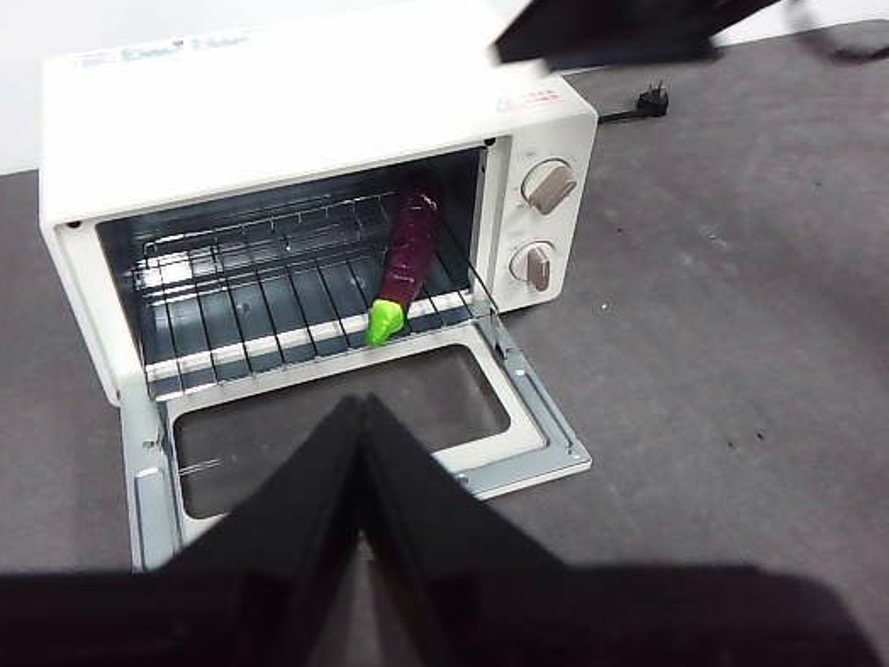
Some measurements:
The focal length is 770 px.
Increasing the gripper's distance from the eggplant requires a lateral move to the left.
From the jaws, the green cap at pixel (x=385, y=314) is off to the right as seen in the photo.
